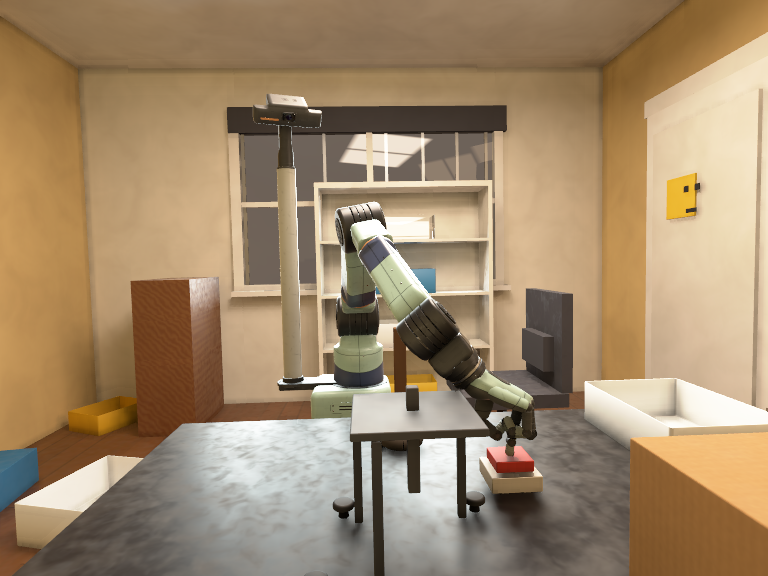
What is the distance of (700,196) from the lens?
91.92 inches

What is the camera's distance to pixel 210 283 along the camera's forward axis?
3.440 m

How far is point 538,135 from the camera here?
3.767 metres

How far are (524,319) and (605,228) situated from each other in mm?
1000

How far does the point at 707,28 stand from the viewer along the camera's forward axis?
2627 mm

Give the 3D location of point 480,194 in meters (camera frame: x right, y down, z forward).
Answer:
(0.754, -0.731, 3.571)

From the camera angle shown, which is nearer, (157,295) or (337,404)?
(337,404)

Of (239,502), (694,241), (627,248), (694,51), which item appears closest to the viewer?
(239,502)

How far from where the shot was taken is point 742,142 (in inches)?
81.51

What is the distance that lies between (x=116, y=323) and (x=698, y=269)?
4.031m

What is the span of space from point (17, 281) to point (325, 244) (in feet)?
6.505

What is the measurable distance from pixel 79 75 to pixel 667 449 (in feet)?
14.737

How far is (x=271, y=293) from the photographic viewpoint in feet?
11.830

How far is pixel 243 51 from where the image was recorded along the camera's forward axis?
3.349 metres

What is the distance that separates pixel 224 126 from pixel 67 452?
2544 mm

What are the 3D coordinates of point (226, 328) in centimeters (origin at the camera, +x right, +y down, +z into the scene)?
(-128.7, 33.1, 373.5)

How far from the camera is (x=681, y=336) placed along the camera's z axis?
2500mm

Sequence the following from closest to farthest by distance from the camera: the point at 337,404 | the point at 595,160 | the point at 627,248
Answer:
the point at 337,404 → the point at 627,248 → the point at 595,160

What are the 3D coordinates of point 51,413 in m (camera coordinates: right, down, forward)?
(-2.313, 0.873, 3.180)

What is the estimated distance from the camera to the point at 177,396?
3.060 m

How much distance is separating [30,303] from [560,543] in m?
3.518

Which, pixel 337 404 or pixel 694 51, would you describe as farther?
pixel 694 51

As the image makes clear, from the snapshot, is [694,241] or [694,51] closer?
[694,241]
